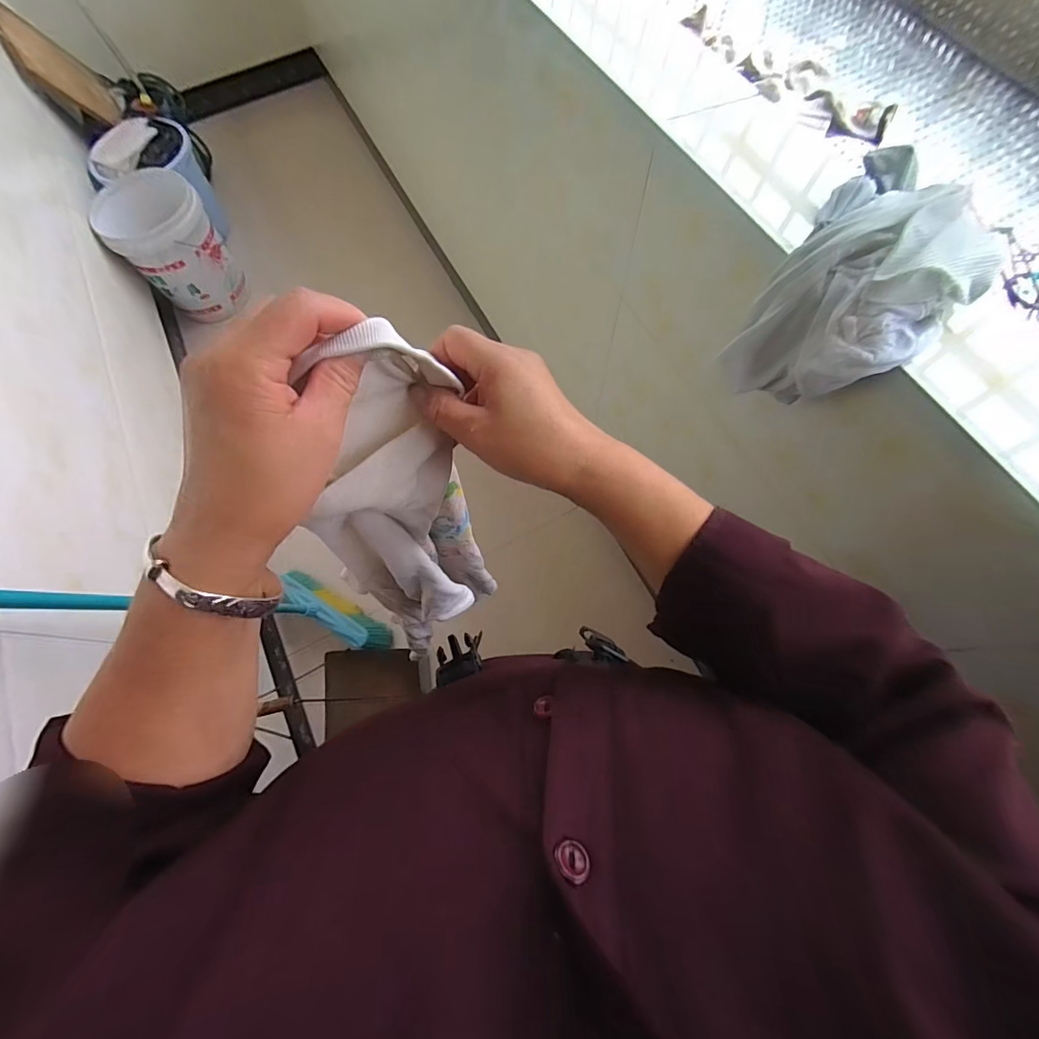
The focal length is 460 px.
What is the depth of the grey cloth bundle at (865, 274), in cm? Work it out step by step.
Edges: (965, 187), (767, 393)
Physical size ≈ 26.3 cm
Size in the image = √((965 - 767)² + (393 - 187)²) = 286 px
Distance = focal length × physical size / size in the image = 460 × 26.3 / 286 = 42.3 cm
